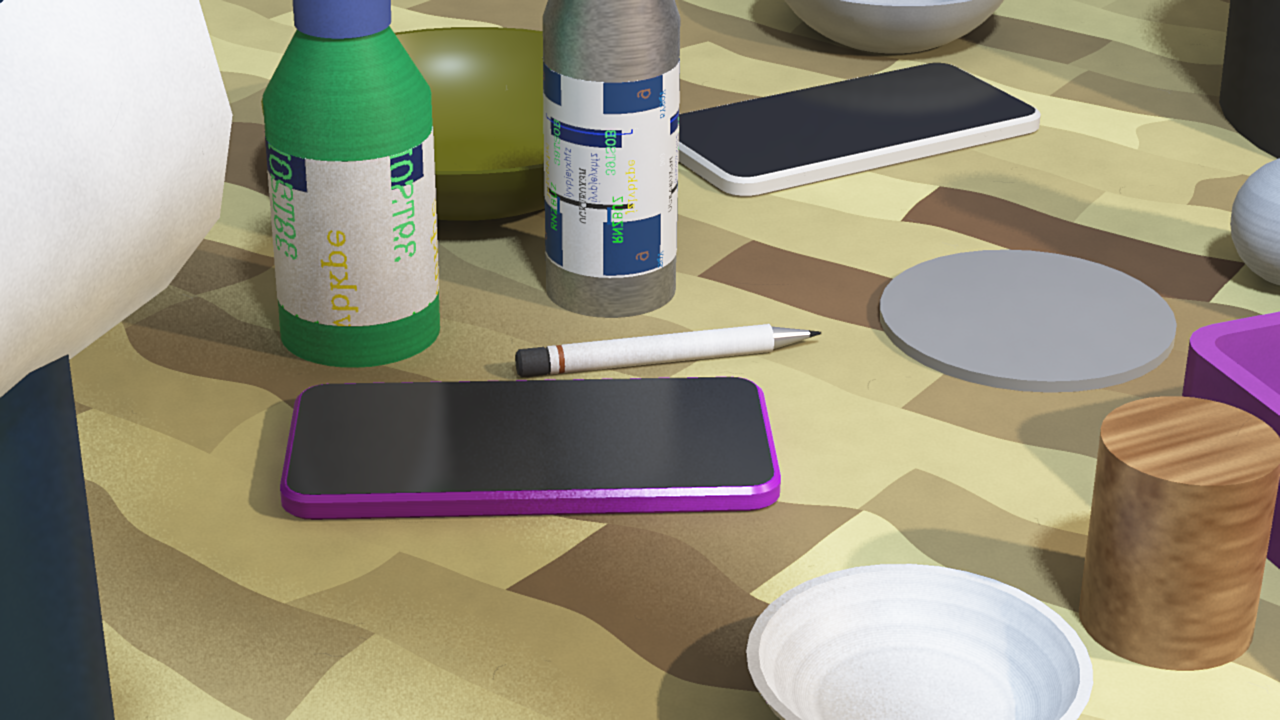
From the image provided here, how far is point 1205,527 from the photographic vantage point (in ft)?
1.810

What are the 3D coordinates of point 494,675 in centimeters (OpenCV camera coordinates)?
(-3.7, 8.0, 56.8)

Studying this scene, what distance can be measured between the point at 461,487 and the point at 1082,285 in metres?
0.248

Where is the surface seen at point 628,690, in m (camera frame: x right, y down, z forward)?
(-0.003, 0.083, 0.563)

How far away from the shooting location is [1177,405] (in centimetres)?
58.2

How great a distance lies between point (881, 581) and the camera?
0.579m

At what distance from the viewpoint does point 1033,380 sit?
70.2 cm

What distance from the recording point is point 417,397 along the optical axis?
0.680 m

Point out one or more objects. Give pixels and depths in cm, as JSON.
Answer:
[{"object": "pen", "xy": [655, 349], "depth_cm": 71.2}, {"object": "cylinder", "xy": [1179, 532], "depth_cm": 55.3}]

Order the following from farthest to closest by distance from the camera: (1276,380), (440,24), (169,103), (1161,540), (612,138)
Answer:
(440,24), (612,138), (1276,380), (1161,540), (169,103)

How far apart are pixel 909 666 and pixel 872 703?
1.9 cm

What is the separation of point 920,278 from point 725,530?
0.172 m

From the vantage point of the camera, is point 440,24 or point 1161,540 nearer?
point 1161,540

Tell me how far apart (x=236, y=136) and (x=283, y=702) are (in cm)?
37.9

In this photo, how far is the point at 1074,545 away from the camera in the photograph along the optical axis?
624 mm

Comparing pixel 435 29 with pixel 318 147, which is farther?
pixel 435 29

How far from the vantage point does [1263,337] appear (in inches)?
25.62

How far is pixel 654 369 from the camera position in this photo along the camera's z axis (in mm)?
715
